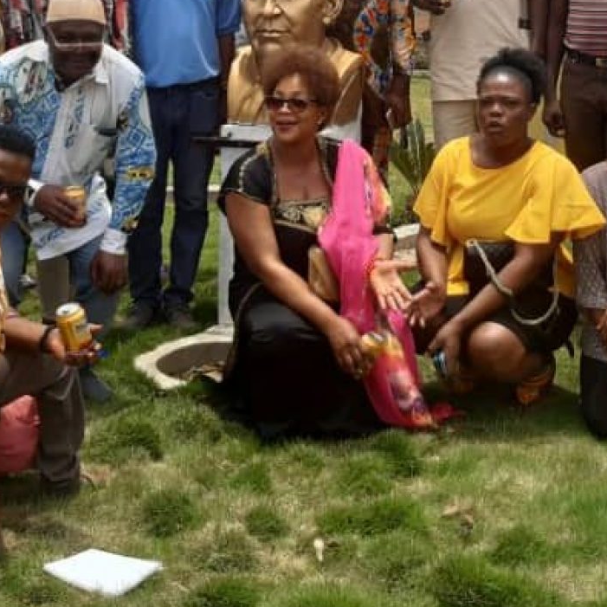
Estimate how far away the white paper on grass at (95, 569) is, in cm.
408.2
